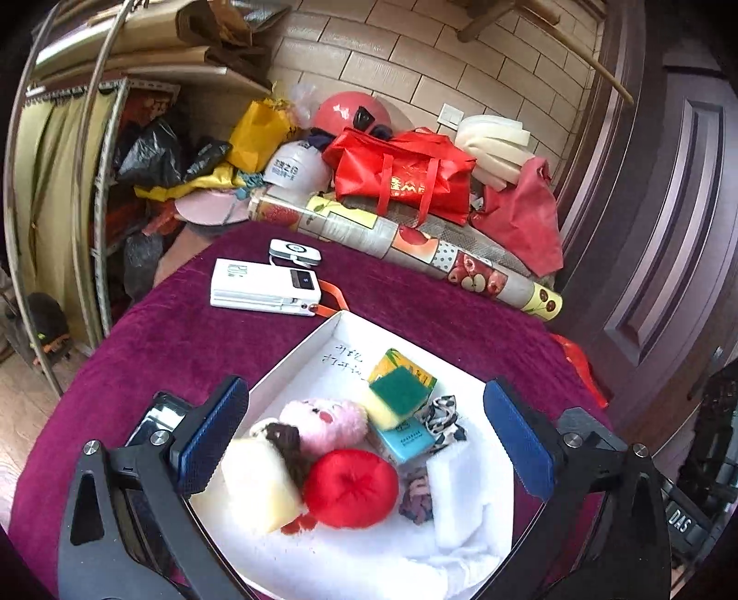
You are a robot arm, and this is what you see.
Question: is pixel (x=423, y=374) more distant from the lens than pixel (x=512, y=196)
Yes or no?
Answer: no

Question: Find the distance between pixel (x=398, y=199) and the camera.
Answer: 69 centimeters

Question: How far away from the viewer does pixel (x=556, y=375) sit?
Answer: 51 centimeters

